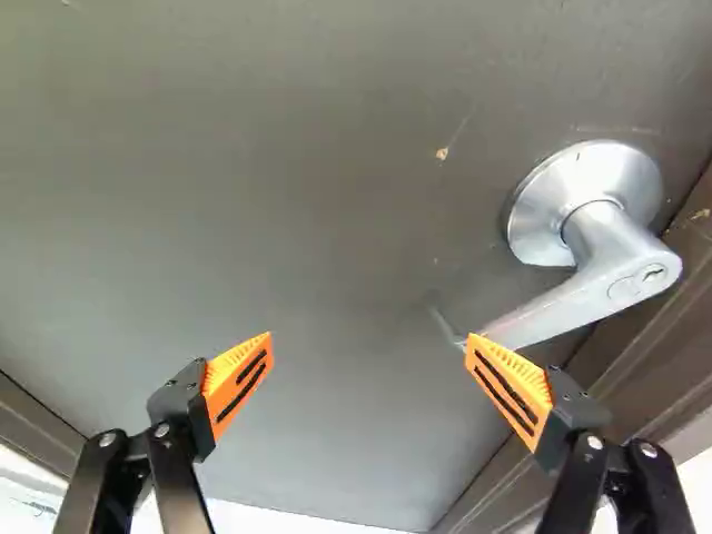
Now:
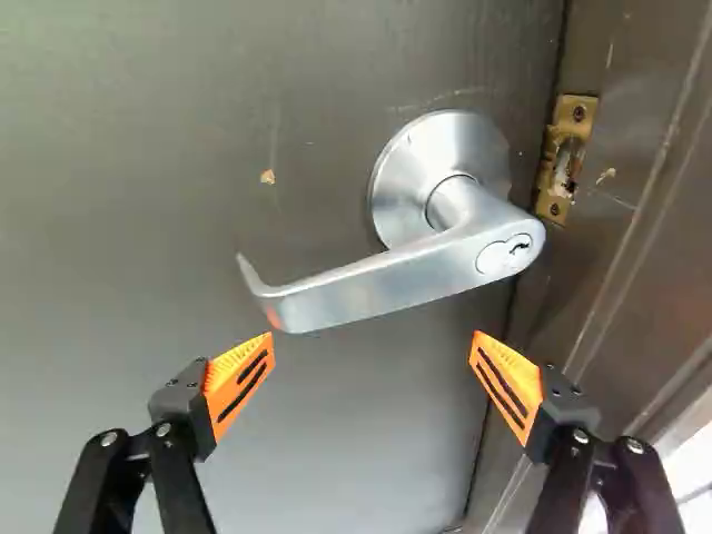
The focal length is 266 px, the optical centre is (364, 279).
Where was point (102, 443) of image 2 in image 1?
on the gripper
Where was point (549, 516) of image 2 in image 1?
on the gripper
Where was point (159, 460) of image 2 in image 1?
on the gripper
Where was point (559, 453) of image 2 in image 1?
on the gripper
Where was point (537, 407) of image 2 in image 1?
moved
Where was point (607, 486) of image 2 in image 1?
on the gripper
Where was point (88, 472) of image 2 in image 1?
on the gripper
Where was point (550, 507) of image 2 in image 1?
on the gripper
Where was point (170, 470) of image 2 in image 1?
on the gripper
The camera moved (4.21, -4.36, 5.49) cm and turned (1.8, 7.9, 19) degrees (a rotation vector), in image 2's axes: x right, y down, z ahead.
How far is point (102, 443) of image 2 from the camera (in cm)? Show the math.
Match in image 1: it moves with the camera, so can't triangulate
Estimated depth: about 9.7 cm
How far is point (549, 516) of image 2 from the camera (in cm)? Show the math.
Match in image 1: it moves with the camera, so can't triangulate
Estimated depth: about 7.8 cm
